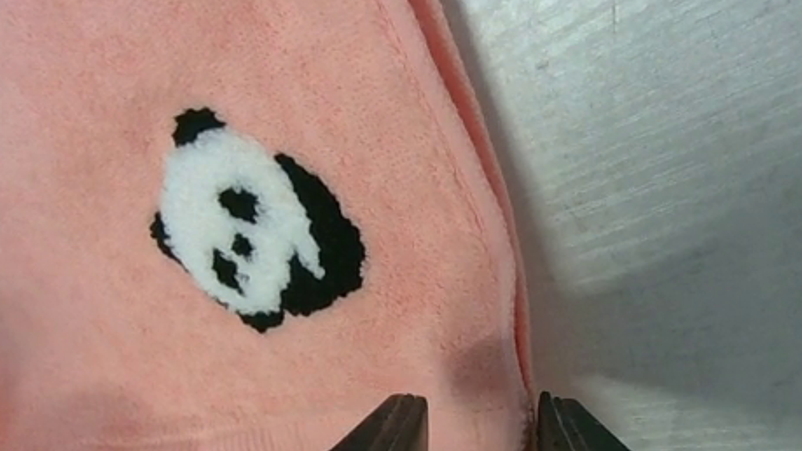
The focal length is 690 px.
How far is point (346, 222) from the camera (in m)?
0.160
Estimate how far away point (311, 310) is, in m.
0.179
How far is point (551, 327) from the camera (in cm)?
15.9
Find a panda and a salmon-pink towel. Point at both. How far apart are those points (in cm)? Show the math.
Panda: at (255, 229), depth ~ 17.3 cm
Salmon-pink towel: at (221, 229), depth ~ 17.8 cm
Offset in the image plane ~ 1.1 cm
Depth offset = 17.8 - 17.3 = 0.5 cm
Straight-line distance = sqrt(offset in the image plane**2 + depth offset**2) = sqrt(1.1**2 + 0.5**2) = 1.2 cm
